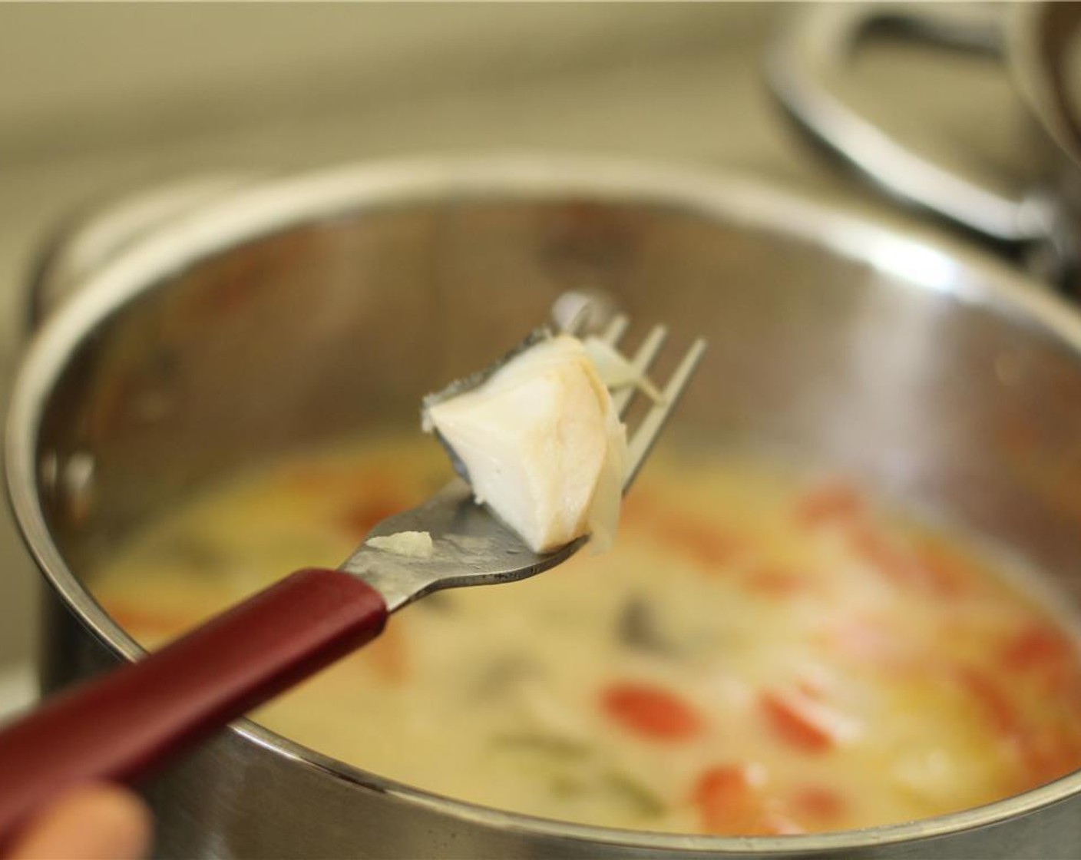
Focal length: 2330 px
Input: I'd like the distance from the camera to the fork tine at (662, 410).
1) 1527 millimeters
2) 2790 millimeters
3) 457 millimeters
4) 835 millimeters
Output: 3)
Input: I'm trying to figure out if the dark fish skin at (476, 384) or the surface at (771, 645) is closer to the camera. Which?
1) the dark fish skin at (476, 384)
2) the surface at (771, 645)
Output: 1)
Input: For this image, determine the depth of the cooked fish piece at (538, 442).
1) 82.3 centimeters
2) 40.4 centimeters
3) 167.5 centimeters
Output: 2)
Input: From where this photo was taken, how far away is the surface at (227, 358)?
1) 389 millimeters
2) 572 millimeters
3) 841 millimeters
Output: 2)
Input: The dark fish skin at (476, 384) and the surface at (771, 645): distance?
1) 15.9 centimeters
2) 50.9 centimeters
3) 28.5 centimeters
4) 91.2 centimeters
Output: 1)
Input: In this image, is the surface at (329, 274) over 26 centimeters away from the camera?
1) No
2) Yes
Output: 2)
